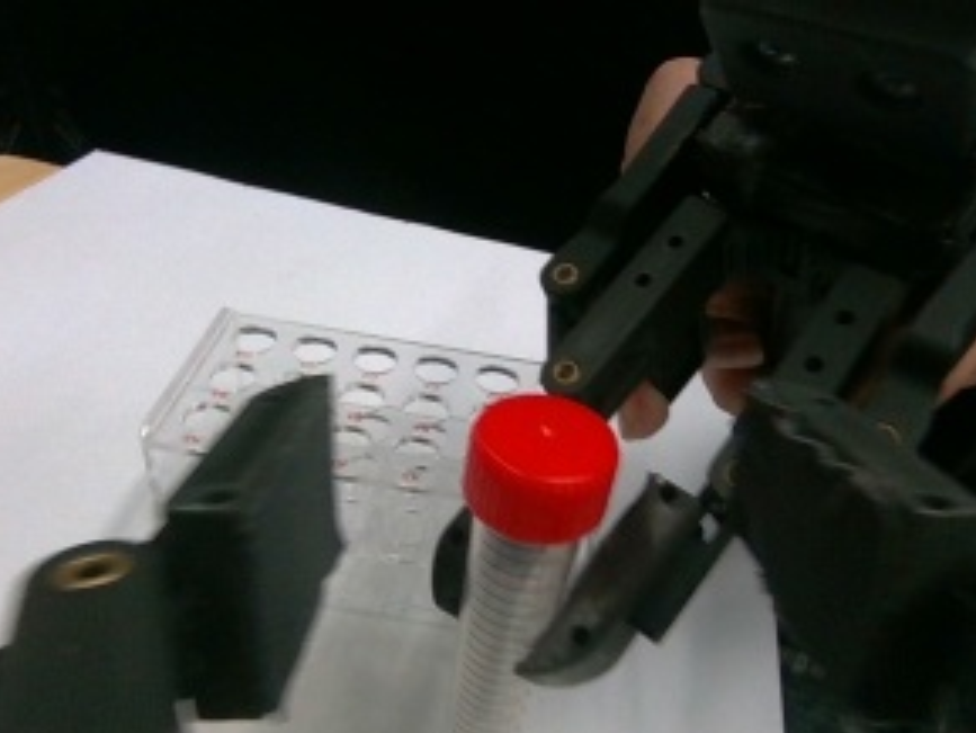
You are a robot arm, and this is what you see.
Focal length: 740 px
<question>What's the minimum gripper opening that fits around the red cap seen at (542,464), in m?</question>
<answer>about 0.020 meters</answer>
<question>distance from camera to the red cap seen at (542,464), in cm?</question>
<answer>about 9.5 centimeters</answer>
